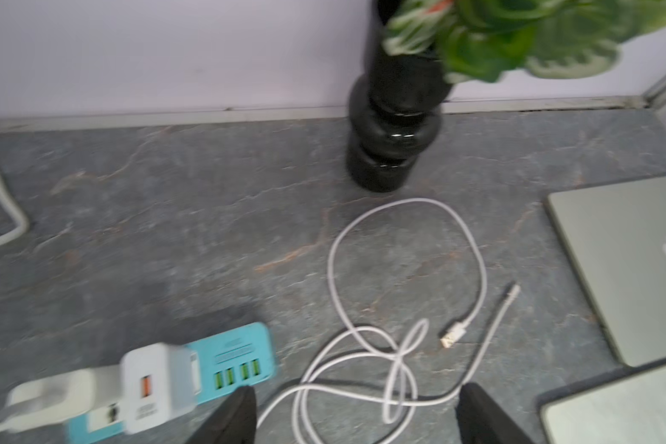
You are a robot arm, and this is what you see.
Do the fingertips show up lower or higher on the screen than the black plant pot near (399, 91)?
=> Lower
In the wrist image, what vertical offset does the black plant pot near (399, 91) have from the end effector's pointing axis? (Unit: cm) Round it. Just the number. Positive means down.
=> -8
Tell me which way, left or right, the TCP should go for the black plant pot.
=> right
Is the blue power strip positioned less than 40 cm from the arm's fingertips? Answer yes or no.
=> Yes
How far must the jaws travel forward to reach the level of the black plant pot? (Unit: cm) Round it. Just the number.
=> 21
